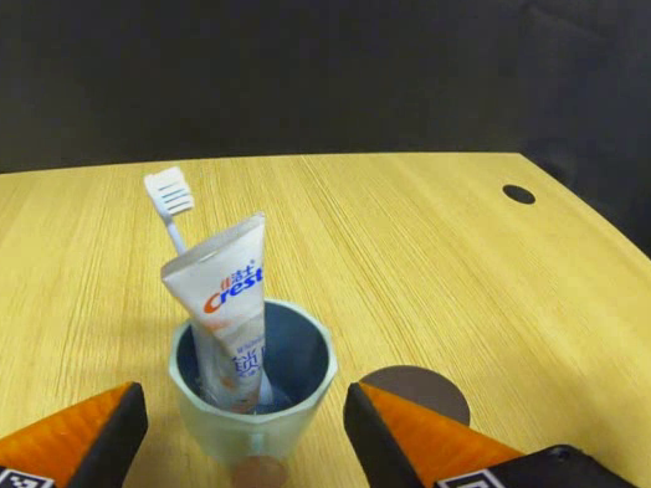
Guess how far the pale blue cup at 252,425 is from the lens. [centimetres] 15.3 cm
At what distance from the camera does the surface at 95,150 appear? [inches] 18.0 in
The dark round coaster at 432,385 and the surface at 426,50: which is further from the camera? the surface at 426,50
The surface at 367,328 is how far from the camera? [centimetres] 33.0 cm
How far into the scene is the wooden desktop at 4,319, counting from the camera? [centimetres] 25.7 cm
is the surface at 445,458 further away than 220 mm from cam no
